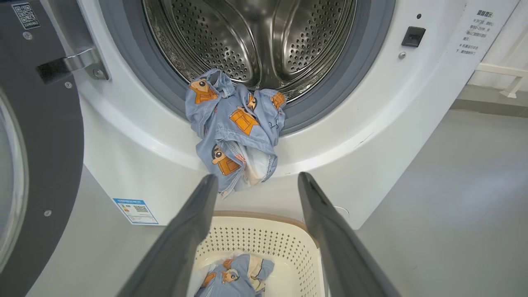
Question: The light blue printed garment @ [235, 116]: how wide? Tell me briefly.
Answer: Somewhere near 13.5 cm.

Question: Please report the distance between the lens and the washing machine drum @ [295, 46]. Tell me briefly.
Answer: Roughly 31.4 cm.

